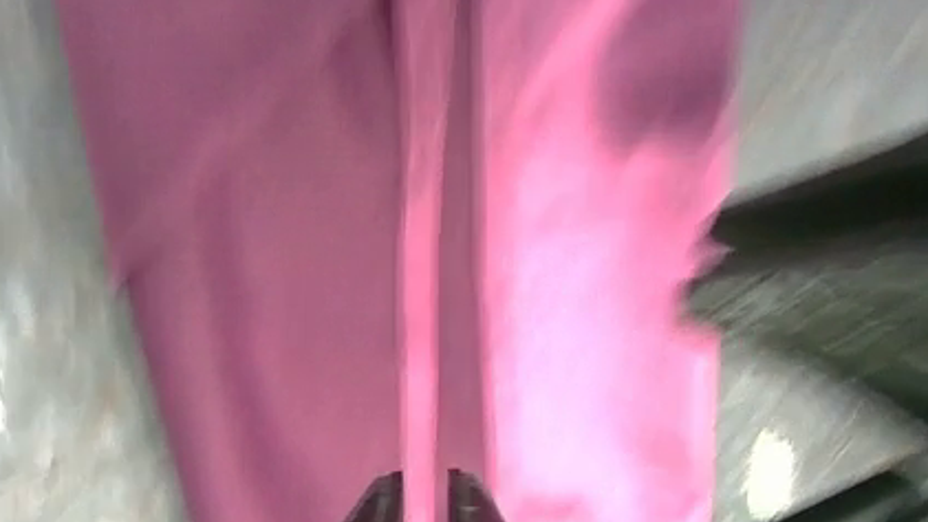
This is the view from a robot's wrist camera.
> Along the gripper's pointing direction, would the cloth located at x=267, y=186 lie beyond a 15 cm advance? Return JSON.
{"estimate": false}
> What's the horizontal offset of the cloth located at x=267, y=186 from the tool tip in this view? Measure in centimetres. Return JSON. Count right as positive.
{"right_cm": -3.4}
